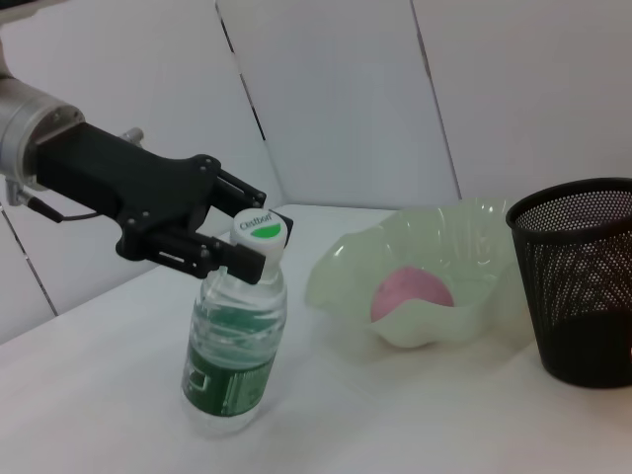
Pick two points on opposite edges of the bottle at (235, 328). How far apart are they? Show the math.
Actual size ≈ 14.3 cm
Opposite edges: (214, 416), (265, 209)
Apparent size = √((265 - 214)² + (416 - 209)²) = 213 px
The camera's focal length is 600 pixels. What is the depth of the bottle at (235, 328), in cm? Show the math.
Depth = focal length · actual size / apparent size = 600 · 14.3 / 213 = 40.3 cm
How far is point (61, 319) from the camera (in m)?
0.830
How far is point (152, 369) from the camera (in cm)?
58.5
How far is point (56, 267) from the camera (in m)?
0.875
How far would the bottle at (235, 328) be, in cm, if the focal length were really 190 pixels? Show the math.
Depth = focal length · actual size / apparent size = 190 · 14.3 / 213 = 12.8 cm
